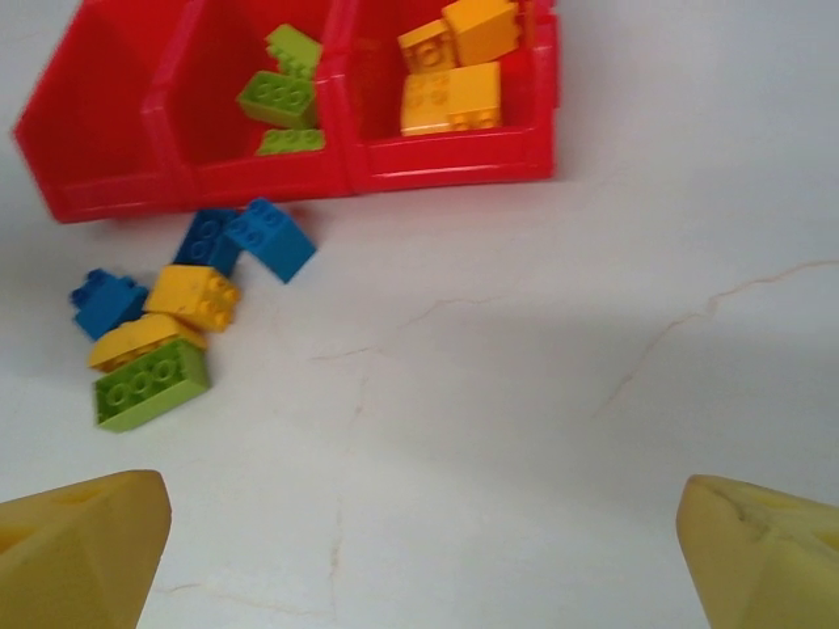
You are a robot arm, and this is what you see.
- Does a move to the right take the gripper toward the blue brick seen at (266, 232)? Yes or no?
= No
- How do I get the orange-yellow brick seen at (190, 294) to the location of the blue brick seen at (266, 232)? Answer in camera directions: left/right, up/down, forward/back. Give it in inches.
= 1.9 to the right, 1.4 up and 0.2 back
